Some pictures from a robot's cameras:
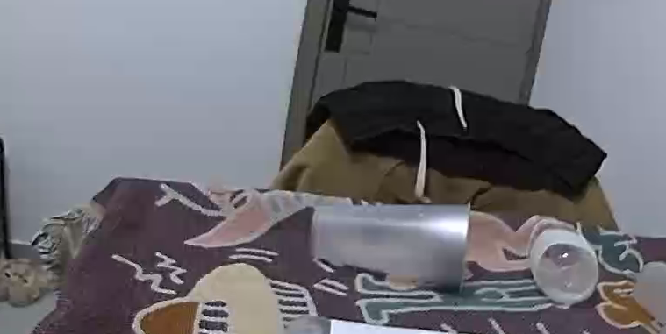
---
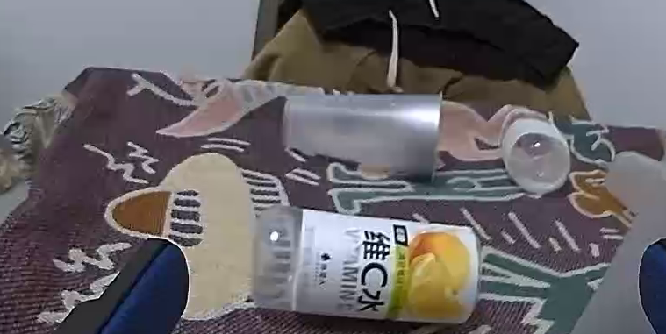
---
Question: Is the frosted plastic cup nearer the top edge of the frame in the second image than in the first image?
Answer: yes

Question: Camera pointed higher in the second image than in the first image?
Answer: no

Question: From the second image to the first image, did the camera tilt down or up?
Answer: up

